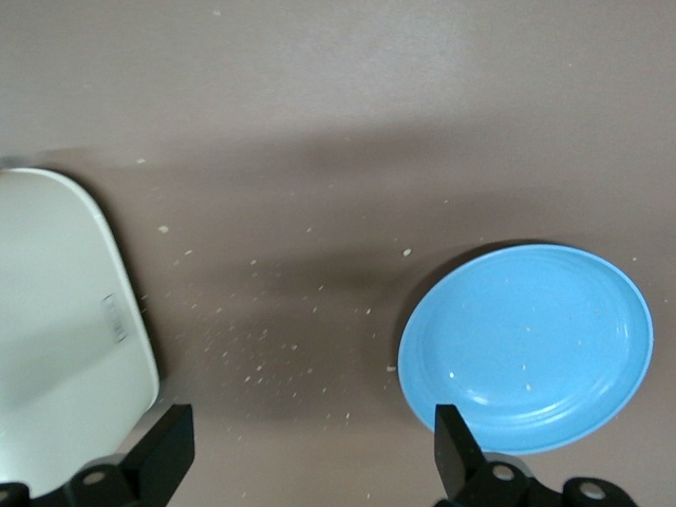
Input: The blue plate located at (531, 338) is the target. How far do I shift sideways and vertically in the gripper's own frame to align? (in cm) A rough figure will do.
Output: Move the gripper 17 cm to the right and 2 cm down.
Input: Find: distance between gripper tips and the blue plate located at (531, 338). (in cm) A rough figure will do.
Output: My estimate: 25 cm.
